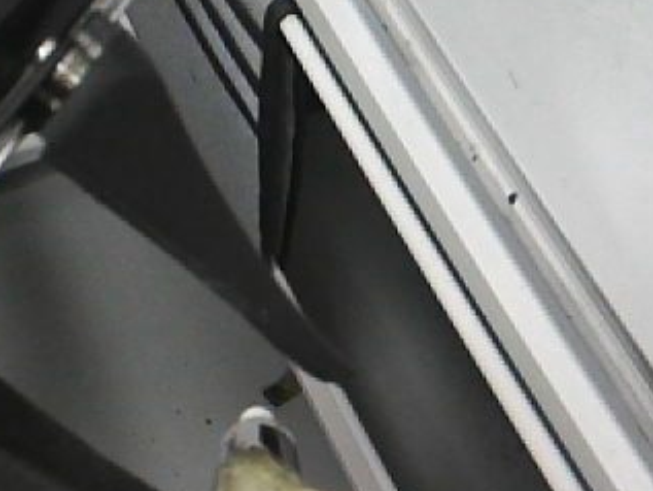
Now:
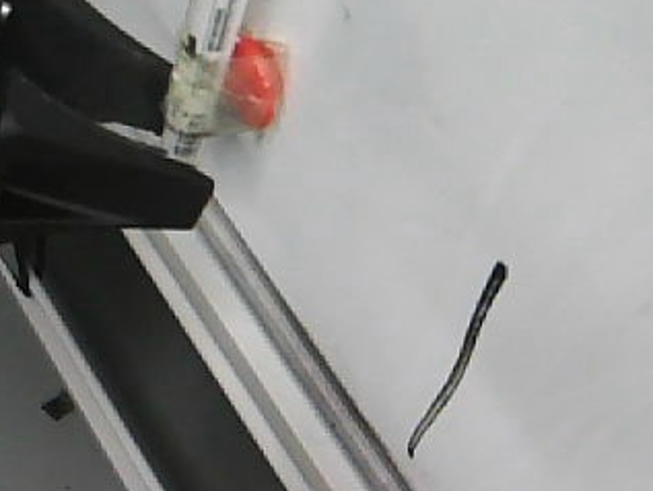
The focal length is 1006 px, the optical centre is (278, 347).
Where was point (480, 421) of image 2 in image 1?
out of view
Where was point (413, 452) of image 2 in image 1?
out of view
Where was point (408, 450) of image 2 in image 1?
out of view
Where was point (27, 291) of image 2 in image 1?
hidden
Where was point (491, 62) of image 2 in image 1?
out of view
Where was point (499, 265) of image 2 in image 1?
out of view
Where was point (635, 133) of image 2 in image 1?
out of view
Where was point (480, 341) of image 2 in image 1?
out of view
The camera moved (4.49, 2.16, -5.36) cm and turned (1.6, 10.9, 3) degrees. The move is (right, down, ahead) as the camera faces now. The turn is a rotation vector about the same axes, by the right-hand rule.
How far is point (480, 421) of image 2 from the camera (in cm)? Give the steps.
Match in image 1: out of view, so can't triangulate
Estimated depth ~ 28.2 cm
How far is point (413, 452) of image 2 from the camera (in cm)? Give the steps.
Match in image 1: out of view, so can't triangulate
Estimated depth ~ 32.7 cm
